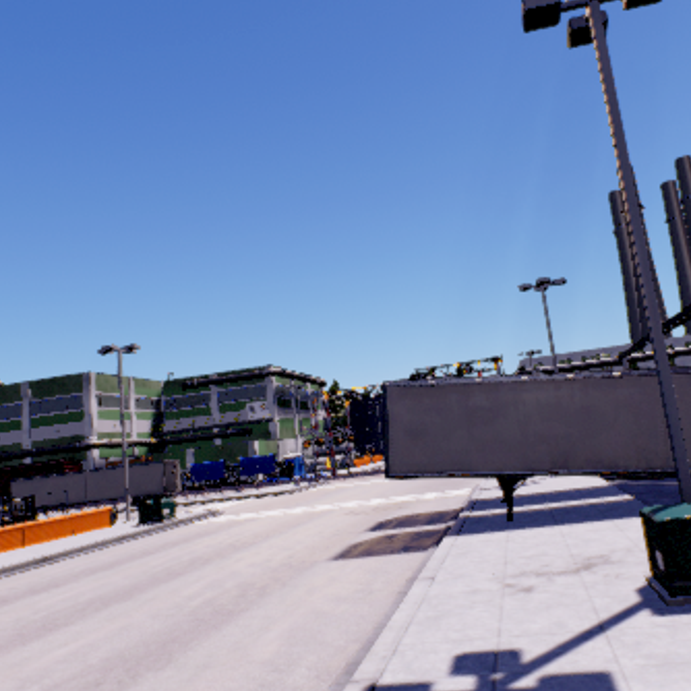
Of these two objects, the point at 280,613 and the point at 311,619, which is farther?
the point at 280,613

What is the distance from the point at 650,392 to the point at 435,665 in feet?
42.0

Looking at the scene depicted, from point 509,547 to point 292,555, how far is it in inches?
283

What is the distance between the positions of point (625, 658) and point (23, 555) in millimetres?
25571

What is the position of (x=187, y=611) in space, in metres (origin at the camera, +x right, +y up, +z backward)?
(-3.07, -5.28, -13.45)

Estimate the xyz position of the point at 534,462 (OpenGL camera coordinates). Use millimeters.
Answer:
(5345, -3281, -18181)

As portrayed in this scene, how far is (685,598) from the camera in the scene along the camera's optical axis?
829 centimetres

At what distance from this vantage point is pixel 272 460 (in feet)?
235

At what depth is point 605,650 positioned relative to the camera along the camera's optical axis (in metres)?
7.09

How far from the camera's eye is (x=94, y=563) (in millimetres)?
23296

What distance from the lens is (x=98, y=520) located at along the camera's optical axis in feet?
117

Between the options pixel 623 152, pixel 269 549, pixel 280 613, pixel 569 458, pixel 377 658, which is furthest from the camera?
pixel 269 549

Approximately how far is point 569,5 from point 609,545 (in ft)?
33.4

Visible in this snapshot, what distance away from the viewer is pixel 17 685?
9.94 m

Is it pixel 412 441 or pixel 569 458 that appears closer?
pixel 569 458

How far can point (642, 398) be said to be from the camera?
17661mm

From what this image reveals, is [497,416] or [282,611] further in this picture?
[497,416]

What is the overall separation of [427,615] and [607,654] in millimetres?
3117

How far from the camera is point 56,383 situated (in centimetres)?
7974

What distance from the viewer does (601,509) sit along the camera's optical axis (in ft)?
58.9

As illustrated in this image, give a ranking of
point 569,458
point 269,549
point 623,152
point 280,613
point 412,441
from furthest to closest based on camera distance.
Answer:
1. point 269,549
2. point 412,441
3. point 569,458
4. point 280,613
5. point 623,152

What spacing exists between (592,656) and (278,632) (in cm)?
554

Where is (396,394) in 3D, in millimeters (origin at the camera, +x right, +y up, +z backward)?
(1574, -1454, -19420)
